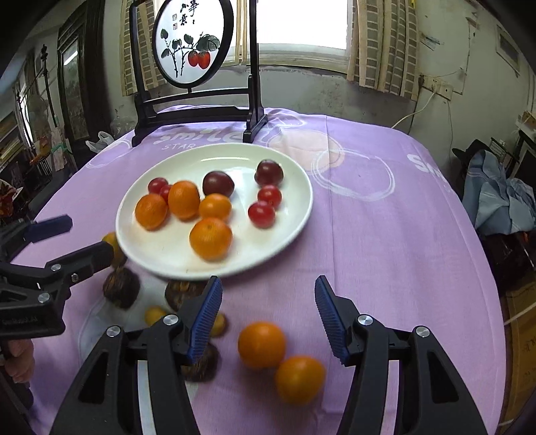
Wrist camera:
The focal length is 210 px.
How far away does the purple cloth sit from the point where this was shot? 221 millimetres.
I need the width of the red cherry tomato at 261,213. 30 millimetres.
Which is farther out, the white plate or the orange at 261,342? The white plate.
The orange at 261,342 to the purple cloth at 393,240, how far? 195 millimetres.
